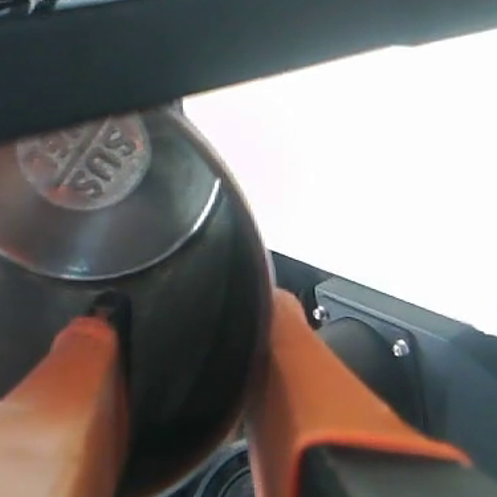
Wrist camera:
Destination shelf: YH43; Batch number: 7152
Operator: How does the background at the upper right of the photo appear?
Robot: Bright, plain white
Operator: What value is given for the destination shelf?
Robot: YH43
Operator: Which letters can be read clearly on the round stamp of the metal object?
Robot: SUS
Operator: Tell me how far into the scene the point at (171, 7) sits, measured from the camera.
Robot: about 68 mm
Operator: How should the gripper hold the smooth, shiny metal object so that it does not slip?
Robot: Firmly, with even pressure
